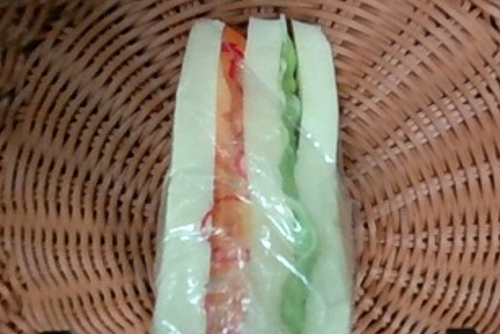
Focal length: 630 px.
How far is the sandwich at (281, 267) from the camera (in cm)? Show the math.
Real size ≈ 4.8 cm
Opposite edges: (158, 265), (348, 269)
Size in the image = √((348 - 158)² + (269 - 265)²) = 190 px
Distance = focal length × real size / size in the image = 630 × 4.8 / 190 = 15.9 cm
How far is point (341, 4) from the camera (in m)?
0.22
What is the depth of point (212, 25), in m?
0.21
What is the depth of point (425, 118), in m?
0.23
